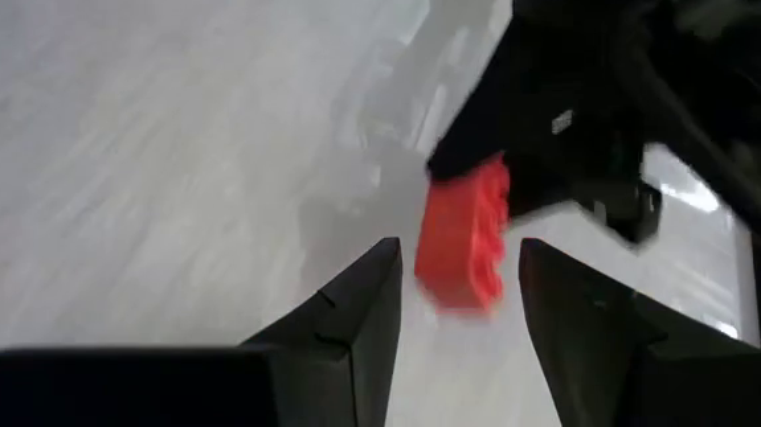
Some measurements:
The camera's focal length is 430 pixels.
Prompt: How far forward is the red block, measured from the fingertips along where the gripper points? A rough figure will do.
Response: 43 mm

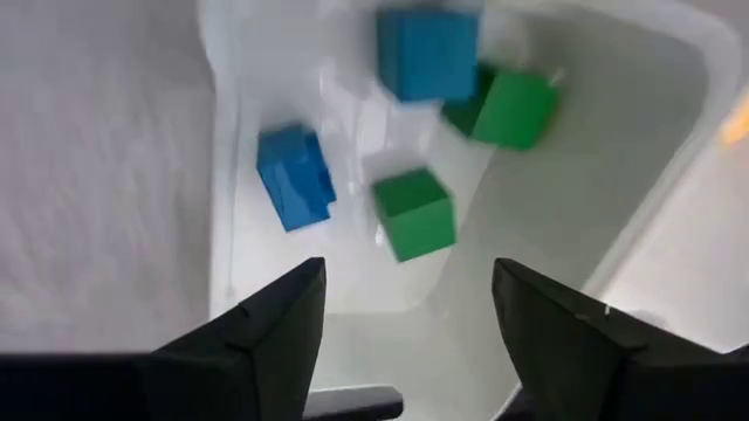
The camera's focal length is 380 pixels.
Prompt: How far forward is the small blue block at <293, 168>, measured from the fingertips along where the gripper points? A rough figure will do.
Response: 41 mm

